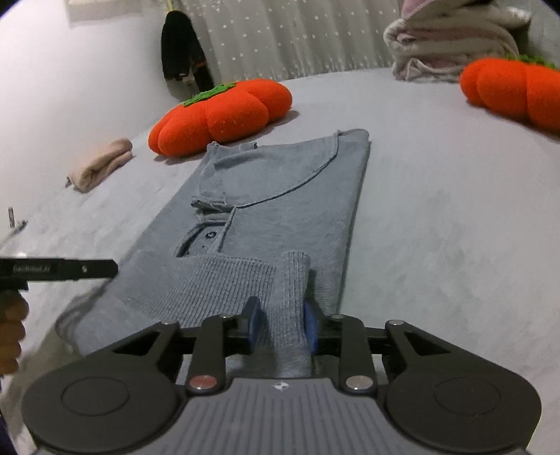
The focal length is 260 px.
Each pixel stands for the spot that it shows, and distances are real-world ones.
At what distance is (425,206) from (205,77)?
280.9 cm

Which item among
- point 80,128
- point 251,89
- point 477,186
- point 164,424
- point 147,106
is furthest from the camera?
point 147,106

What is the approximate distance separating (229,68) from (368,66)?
1.320 m

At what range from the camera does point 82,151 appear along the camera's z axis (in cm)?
152.3

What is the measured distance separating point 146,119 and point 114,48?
0.803 m

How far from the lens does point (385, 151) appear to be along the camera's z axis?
1.112ft

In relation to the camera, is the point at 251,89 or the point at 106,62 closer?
the point at 251,89

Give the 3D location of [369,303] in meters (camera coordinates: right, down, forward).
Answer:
(0.060, 0.050, 0.166)

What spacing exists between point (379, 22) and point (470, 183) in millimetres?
2283

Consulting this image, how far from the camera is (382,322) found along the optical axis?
0.152 metres

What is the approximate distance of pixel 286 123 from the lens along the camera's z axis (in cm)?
56.3

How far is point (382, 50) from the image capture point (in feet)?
5.886

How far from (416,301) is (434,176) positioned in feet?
0.574

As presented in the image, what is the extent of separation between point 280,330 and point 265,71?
2604mm

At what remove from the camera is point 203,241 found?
0.865 ft

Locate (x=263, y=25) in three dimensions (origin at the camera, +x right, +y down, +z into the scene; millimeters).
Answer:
(-147, -1856, 1923)

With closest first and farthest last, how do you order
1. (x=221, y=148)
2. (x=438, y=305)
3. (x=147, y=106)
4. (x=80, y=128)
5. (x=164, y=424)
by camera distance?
(x=164, y=424) < (x=438, y=305) < (x=221, y=148) < (x=80, y=128) < (x=147, y=106)

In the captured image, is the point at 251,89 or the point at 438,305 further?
the point at 251,89

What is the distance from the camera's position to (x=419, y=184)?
0.259 m

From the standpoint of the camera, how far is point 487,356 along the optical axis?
107mm

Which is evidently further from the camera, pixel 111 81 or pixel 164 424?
pixel 111 81

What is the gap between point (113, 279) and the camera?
0.766 feet

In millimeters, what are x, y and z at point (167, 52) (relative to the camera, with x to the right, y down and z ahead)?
(-1087, -1719, 2016)
